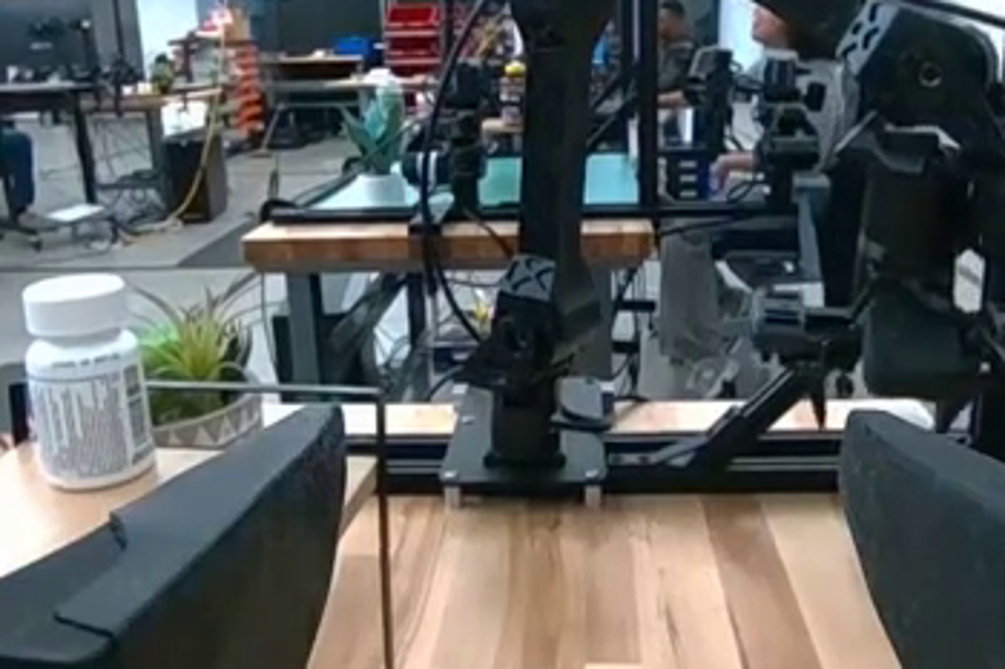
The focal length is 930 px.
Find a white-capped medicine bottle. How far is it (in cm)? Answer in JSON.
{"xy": [93, 417], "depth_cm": 42.3}
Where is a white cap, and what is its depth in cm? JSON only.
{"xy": [73, 302], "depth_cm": 41.5}
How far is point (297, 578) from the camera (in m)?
0.088
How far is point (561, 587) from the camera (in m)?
0.614
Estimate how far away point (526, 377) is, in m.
0.715
